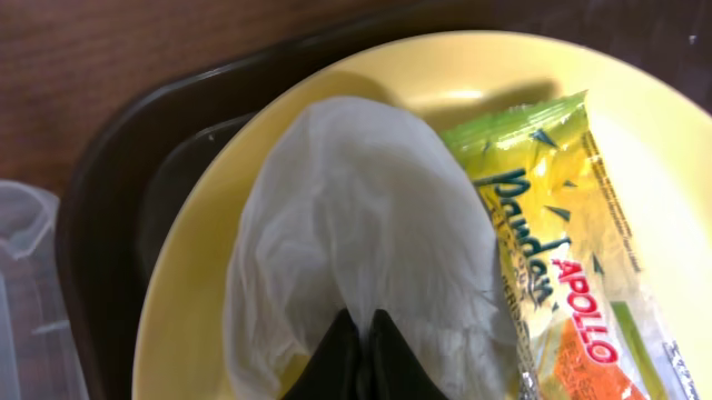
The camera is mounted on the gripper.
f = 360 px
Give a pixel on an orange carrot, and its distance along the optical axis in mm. can't see any orange carrot
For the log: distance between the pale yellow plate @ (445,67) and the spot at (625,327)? 91 mm
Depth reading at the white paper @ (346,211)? 96 mm
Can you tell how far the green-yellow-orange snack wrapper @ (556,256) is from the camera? 107 mm
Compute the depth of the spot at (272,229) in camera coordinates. 97 mm
